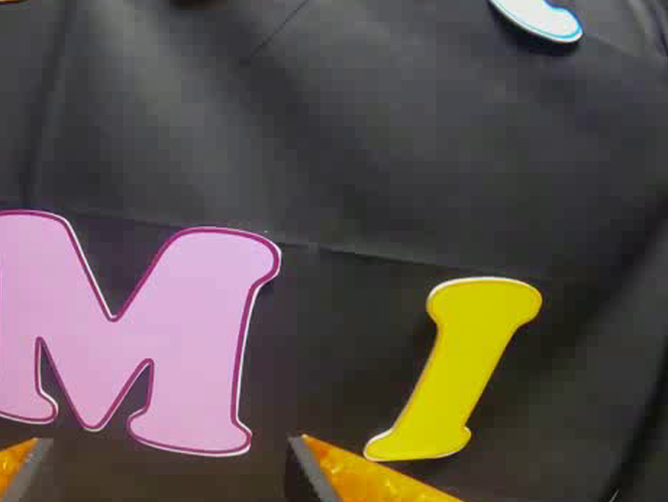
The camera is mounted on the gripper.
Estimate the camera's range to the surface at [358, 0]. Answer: Approximately 51.6 centimeters.
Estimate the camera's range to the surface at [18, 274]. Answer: Approximately 43.2 centimeters.
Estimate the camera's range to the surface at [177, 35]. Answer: Approximately 47.9 centimeters.
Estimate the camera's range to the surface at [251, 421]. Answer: Approximately 52.0 centimeters.
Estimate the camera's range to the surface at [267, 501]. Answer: Approximately 55.2 centimeters.
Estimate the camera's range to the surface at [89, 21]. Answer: Approximately 45.3 centimeters.
